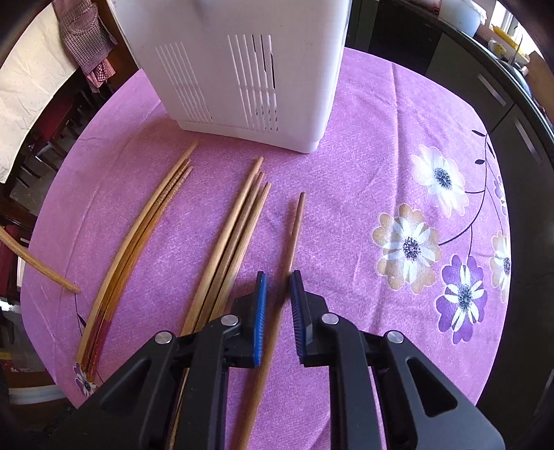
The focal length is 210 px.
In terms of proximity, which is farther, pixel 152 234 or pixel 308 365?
pixel 152 234

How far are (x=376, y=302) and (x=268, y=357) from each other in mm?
76

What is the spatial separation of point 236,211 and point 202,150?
0.07 m

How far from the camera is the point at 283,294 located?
0.410 feet

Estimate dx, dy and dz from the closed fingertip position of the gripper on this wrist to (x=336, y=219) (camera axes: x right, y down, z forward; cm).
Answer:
(4.0, -4.2, 1.0)

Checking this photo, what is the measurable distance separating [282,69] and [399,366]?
13.7 cm

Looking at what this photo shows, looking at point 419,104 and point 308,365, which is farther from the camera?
point 419,104

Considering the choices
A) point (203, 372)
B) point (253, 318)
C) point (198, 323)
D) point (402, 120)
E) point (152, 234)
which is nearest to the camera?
point (203, 372)

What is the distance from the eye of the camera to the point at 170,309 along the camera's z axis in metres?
0.12

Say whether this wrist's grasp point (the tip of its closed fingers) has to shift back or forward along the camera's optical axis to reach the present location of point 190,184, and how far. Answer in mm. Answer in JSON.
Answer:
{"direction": "forward", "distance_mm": 25}

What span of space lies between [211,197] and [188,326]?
0.09 meters

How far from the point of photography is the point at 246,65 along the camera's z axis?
0.294ft

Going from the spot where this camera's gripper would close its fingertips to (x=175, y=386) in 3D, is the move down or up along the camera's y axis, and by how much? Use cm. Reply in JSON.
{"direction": "down", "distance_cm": 1.8}

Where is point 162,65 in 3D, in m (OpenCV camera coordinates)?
(-0.074, -0.107, 0.095)

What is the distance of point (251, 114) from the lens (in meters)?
0.13

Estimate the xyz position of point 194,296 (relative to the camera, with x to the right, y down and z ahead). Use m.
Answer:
(-0.053, 0.044, 0.128)

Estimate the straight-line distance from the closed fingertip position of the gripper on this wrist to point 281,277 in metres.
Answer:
0.007

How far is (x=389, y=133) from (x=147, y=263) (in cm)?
23.1

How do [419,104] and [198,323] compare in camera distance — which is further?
[419,104]

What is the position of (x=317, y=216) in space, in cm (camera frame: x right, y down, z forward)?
(2.8, -0.8, 14.1)

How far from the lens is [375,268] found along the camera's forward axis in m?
0.13

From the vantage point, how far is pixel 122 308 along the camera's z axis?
0.12m

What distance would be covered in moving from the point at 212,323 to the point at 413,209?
0.507 feet

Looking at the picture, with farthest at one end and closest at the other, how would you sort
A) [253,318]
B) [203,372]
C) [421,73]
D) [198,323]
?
[421,73]
[198,323]
[253,318]
[203,372]

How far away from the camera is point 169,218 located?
14.6cm

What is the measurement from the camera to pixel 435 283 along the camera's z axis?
12.1cm

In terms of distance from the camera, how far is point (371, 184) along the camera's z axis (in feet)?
0.48
